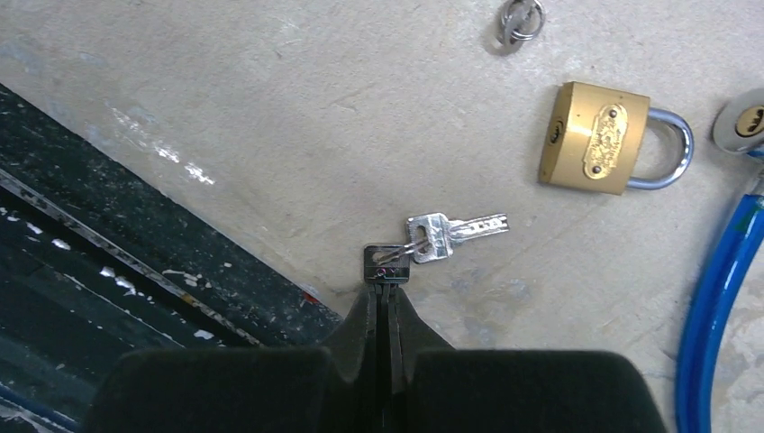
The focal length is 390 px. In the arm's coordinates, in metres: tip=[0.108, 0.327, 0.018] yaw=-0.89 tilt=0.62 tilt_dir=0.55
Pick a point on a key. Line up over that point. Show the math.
Key: pixel (447, 234)
Where the gripper would land: (382, 284)
Offset right in the image ≈ 0.025 m
Offset up in the image ≈ 0.021 m
Image right, in the arm's axes = (cos(yaw), sin(yaw)) = (cos(-0.89), sin(-0.89)) = (0.629, -0.777)
Image up, in the arm's axes = (-sin(yaw), cos(yaw)) = (0.777, 0.629)
Move = offset right × image right + offset up × image up = 0.025 × (0.629, -0.777) + 0.021 × (0.777, 0.629) = (0.032, -0.006) m
Target = tip + move = (0.108, 0.327) + (0.032, -0.006) = (0.140, 0.321) m
Length of the move = √(0.032² + (-0.006)²) = 0.033 m
Lined up to begin with (within 0.02 m)? 0.033 ≥ 0.02, so no
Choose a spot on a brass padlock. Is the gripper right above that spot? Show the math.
Brass padlock: pixel (597, 124)
Where the gripper would land: (382, 284)
Offset right in the image ≈ 0.075 m
Offset up in the image ≈ 0.062 m
Image right, in the arm's axes = (cos(yaw), sin(yaw)) = (cos(-0.89), sin(-0.89)) = (0.629, -0.777)
Image up, in the arm's axes = (-sin(yaw), cos(yaw)) = (0.777, 0.629)
Move = offset right × image right + offset up × image up = 0.075 × (0.629, -0.777) + 0.062 × (0.777, 0.629) = (0.095, -0.019) m
Target = tip + move = (0.108, 0.327) + (0.095, -0.019) = (0.203, 0.308) m
Length of the move = √(0.095² + (-0.019)²) = 0.097 m
Lined up (within 0.02 m)? 0.097 ≥ 0.02, so no
